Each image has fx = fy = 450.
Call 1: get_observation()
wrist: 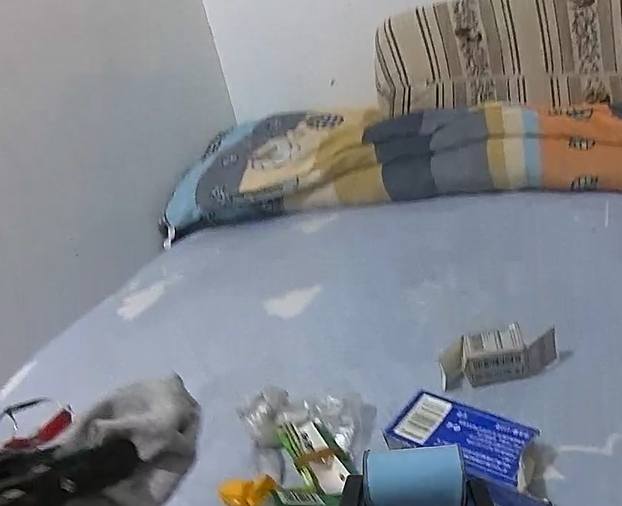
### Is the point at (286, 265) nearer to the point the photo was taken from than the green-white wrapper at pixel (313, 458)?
Nope.

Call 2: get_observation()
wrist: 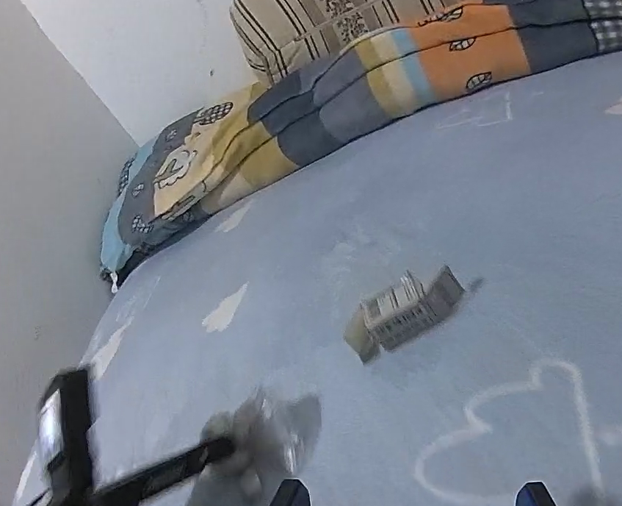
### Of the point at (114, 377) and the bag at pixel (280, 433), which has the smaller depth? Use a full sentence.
Between the bag at pixel (280, 433) and the point at (114, 377), the nearer to the camera turns out to be the bag at pixel (280, 433).

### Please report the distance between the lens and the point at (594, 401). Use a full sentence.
The point at (594, 401) appears at a camera distance of 209 millimetres.

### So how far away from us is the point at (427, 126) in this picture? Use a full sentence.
Seen from the camera, the point at (427, 126) lies at a depth of 680 millimetres.

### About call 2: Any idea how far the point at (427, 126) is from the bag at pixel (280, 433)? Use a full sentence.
Measured in 3D, the distance from the point at (427, 126) to the bag at pixel (280, 433) is 522 millimetres.

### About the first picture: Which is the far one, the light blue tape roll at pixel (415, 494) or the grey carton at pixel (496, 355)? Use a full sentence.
Of the light blue tape roll at pixel (415, 494) and the grey carton at pixel (496, 355), the one farther from the camera is the grey carton.

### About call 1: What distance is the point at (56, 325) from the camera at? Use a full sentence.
The point at (56, 325) has a depth from the camera of 868 millimetres.

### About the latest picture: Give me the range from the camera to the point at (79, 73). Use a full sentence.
The range from the camera to the point at (79, 73) is 1247 millimetres.

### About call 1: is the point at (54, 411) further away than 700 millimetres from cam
Nope.

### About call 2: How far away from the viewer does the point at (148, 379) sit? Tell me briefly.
The camera depth at the point at (148, 379) is 595 millimetres.

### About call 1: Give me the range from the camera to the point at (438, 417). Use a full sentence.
Relative to the camera, the point at (438, 417) sits at a depth of 275 millimetres.

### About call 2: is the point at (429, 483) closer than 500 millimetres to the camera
Yep.

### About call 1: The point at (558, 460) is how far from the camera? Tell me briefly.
The depth of the point at (558, 460) is 238 millimetres.

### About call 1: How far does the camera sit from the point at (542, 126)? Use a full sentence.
The distance between the lens and the point at (542, 126) is 706 millimetres.

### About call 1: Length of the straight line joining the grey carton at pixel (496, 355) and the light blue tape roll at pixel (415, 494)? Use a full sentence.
A straight line from the grey carton at pixel (496, 355) to the light blue tape roll at pixel (415, 494) would be 234 millimetres long.

